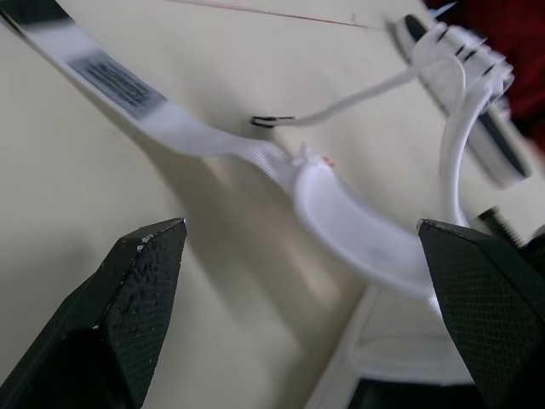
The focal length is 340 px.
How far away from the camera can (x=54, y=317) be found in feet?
0.191

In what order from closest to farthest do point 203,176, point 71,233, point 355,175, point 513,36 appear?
point 71,233 < point 203,176 < point 355,175 < point 513,36

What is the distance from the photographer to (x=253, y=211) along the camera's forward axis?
16.5 centimetres

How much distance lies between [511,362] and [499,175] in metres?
0.431

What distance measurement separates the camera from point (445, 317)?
0.285ft

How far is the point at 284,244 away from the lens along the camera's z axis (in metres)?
0.168

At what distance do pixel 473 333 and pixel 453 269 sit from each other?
1.5 cm

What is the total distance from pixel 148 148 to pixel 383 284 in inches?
4.37

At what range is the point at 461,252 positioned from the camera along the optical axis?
3.11 inches

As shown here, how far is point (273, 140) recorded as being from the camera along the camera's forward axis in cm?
20.1

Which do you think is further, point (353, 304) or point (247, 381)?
point (353, 304)

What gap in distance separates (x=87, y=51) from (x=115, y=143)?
0.051m

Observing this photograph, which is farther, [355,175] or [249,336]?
[355,175]

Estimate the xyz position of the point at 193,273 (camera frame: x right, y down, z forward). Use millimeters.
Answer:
(-32, 27, 132)

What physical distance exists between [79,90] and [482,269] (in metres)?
0.159

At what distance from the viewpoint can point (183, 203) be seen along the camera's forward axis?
14.5cm

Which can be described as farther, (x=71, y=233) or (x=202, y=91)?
(x=202, y=91)

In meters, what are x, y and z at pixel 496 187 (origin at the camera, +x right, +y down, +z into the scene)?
(0.278, -0.021, 0.416)

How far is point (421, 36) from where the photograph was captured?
441 millimetres

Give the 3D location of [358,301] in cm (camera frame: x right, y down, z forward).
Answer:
(4.5, 5.2, 18.0)

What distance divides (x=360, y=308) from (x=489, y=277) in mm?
112

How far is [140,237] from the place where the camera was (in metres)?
0.076

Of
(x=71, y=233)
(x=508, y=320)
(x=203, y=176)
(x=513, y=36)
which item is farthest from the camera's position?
(x=513, y=36)
